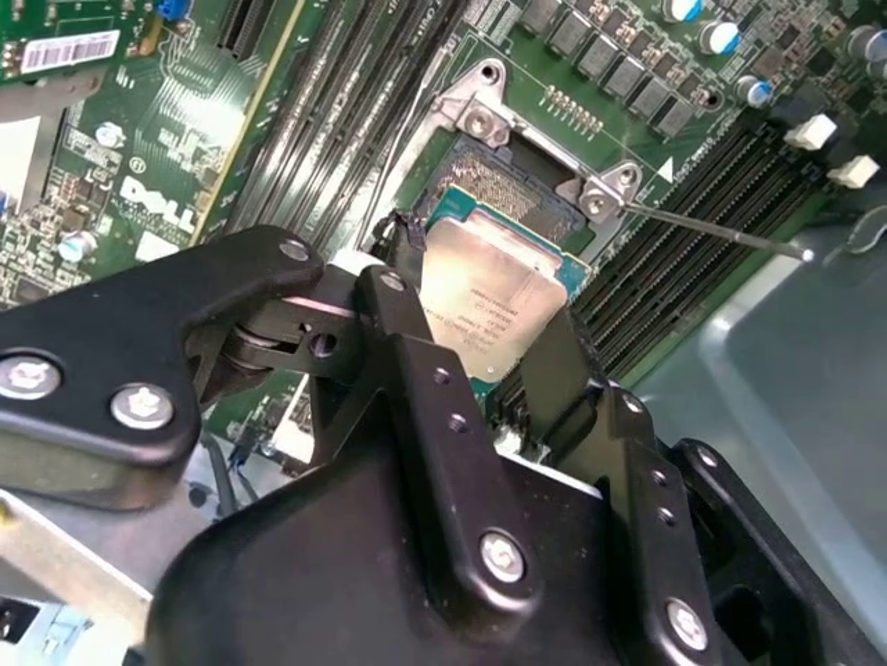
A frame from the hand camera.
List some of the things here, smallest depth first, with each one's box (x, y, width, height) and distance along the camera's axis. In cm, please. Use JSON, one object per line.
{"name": "blue cylindrical capacitor", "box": [700, 19, 41, 37], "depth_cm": 15.2}
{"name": "white plastic connector", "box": [784, 114, 53, 37], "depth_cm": 15.5}
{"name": "blue cylindrical capacitor", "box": [736, 75, 37, 33], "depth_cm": 15.9}
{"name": "white plastic connector", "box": [827, 155, 53, 34], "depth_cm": 16.1}
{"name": "green motherboard", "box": [0, 0, 887, 441], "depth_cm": 17.6}
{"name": "green circuit board", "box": [0, 0, 887, 438], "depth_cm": 18.3}

